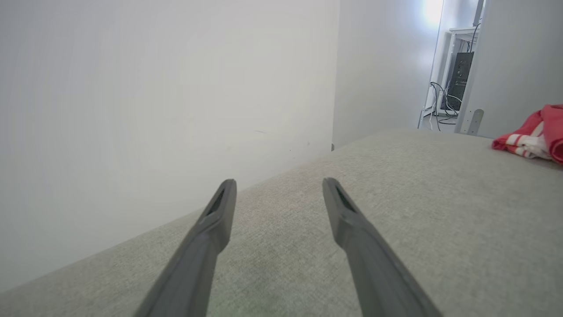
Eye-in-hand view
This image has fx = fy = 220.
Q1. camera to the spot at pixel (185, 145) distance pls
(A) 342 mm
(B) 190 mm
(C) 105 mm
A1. (A)

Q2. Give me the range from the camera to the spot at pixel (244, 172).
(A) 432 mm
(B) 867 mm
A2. (A)

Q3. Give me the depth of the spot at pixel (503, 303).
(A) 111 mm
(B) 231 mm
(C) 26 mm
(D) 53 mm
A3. (A)

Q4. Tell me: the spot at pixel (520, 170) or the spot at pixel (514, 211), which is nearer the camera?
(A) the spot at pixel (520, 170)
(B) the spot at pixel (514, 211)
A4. (B)

